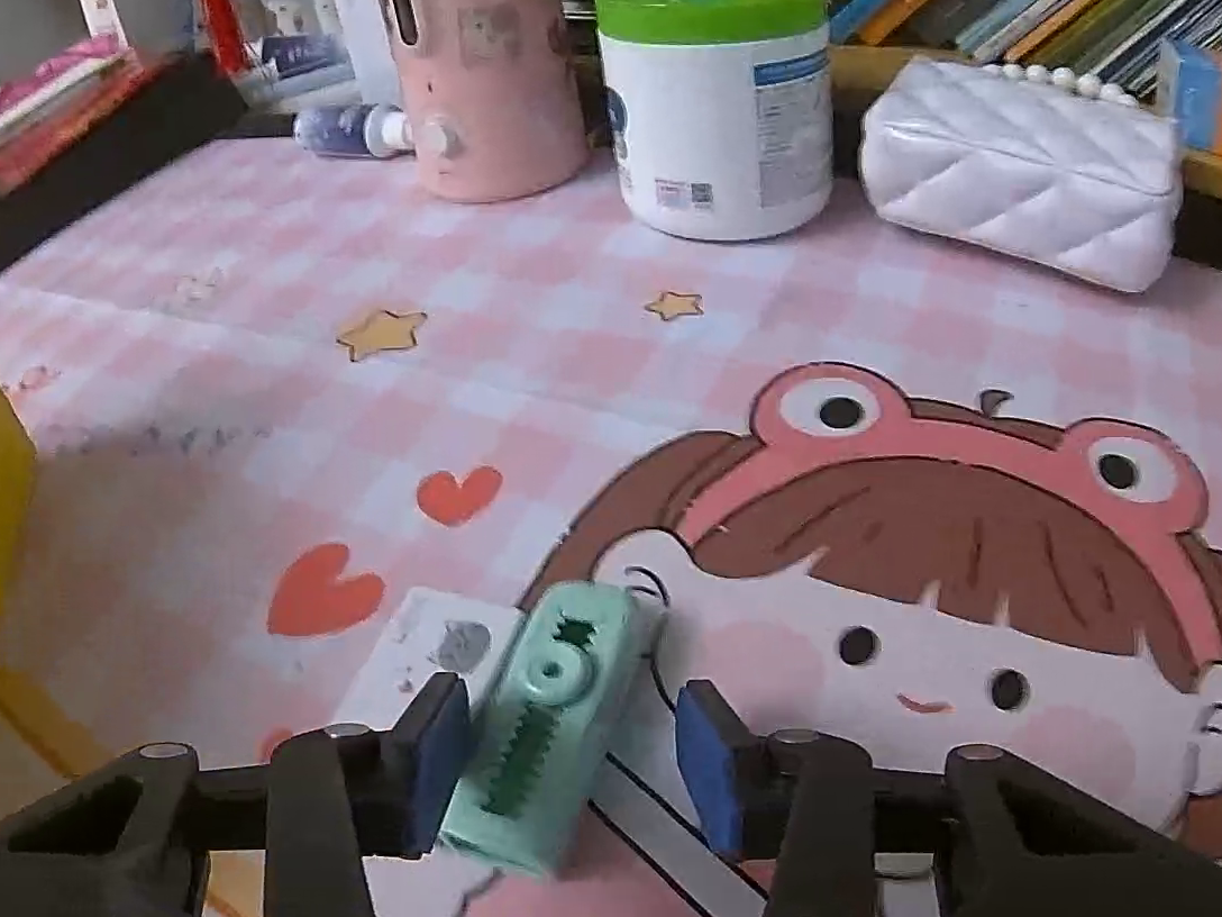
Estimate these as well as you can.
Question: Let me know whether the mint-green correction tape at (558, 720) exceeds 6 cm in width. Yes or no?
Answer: No

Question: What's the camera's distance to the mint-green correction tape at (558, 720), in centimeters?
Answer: 16.2 cm from the camera.

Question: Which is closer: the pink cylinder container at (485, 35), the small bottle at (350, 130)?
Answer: That would be the pink cylinder container.

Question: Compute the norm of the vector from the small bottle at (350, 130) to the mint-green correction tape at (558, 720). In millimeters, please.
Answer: About 403 mm.

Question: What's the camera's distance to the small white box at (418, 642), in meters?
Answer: Around 0.182 m.

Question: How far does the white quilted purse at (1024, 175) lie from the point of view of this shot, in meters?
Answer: I'd say 0.243 m.

